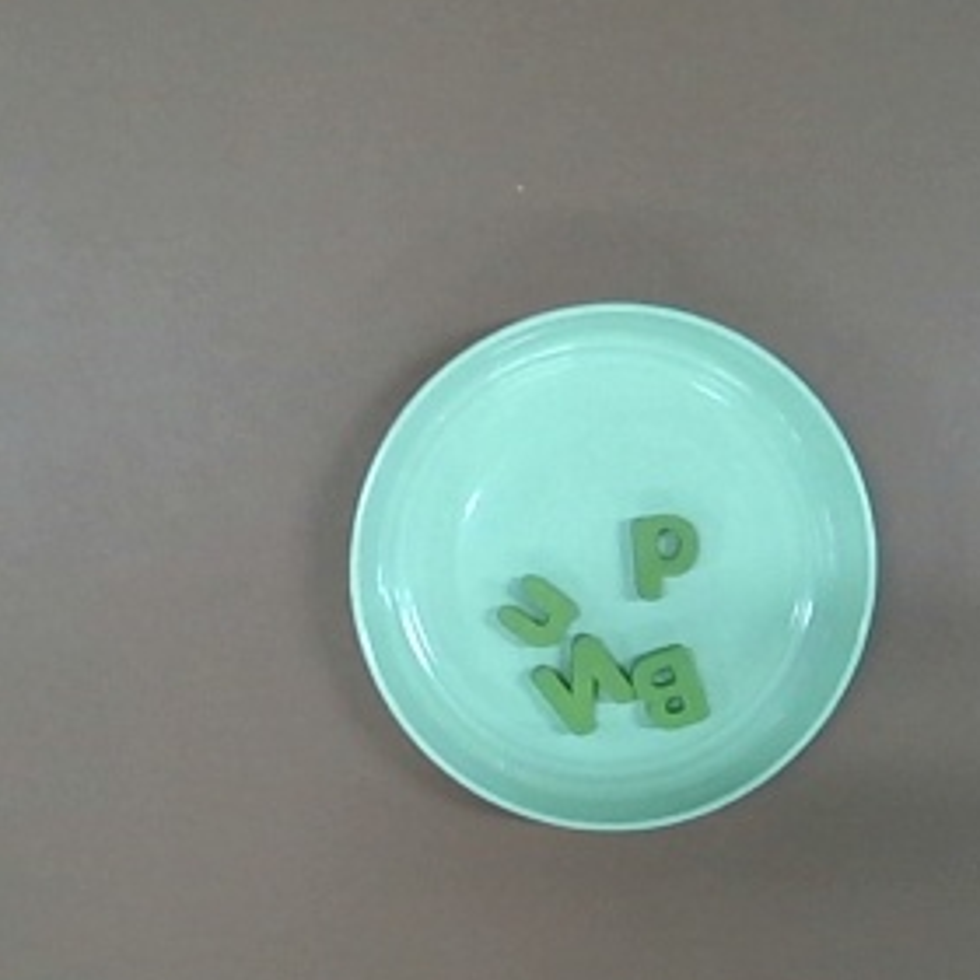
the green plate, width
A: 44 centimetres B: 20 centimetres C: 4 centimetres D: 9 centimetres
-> B
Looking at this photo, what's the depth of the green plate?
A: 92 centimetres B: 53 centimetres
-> B
